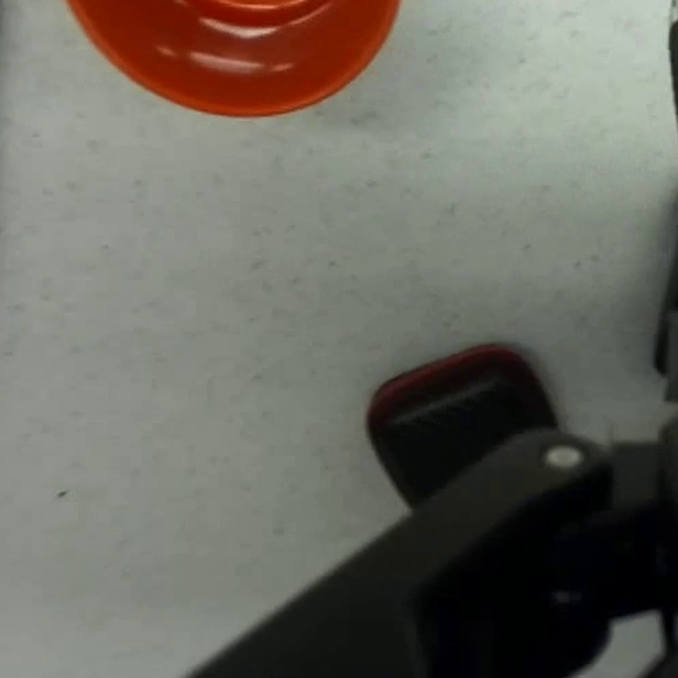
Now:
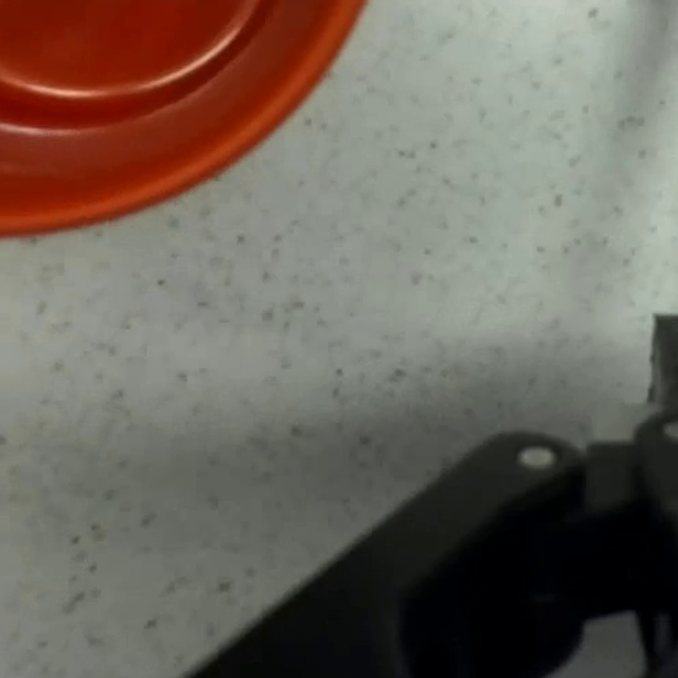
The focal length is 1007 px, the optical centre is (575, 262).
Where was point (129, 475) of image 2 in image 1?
[282, 202]
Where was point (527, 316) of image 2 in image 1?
[500, 126]
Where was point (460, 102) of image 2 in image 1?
[460, 4]
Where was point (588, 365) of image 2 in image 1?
[536, 156]
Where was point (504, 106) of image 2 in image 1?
[486, 6]
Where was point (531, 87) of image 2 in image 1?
out of view
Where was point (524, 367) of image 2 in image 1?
[498, 155]
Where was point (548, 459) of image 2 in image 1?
on the gripper
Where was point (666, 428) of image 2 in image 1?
on the gripper
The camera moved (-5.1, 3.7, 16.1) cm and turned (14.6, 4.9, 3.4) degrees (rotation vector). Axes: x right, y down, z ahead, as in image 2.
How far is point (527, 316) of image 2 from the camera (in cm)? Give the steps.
Same point in image 1: (500, 126)
Lens distortion: small
Corrected for the turn = (500, 126) rotated by (-14.6, -4.9, -3.4) degrees = (412, 391)
Disparity in x = 412 − 527 = -115 px
Pixels from centre = 412 − 575 = -163 px
Depth = (focal length × move right − pixels from centre × move ahead) / disparity = (1007 × (-5.1) − (-163) × 16.1) / (-115) = (-5135.7 − (-2624.3)) / (-115) = -2511.4 / (-115) = 21.8 cm
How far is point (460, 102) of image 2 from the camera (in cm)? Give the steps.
Same point in image 1: (460, 4)
Lens distortion: small
Corrected for the turn = (460, 4) rotated by (-14.6, -4.9, -3.4) degrees = (369, 274)
Disparity in y = 274 − 102 = 172 px
Pixels from centre = 274 − 262 = 12 px
Depth = (focal length × move down − pixels from centre × move ahead) / disparity = (1007 × 3.7 − 12 × 16.1) / 172 = (3725.9 − 193.2) / 172 = 3532.7 / 172 = 20.5 cm
